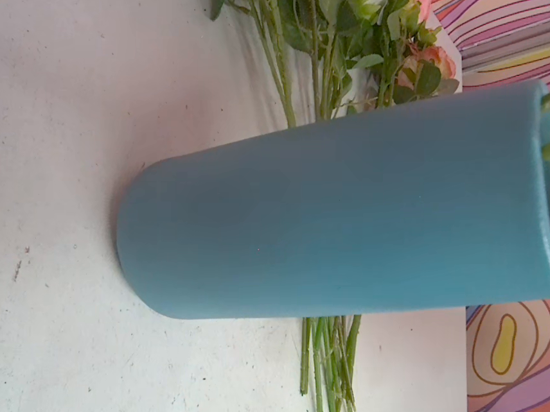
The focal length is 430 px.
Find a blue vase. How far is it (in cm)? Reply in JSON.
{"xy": [403, 208], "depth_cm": 14.8}
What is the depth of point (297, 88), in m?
0.414
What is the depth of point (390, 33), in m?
0.482
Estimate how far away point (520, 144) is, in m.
0.128
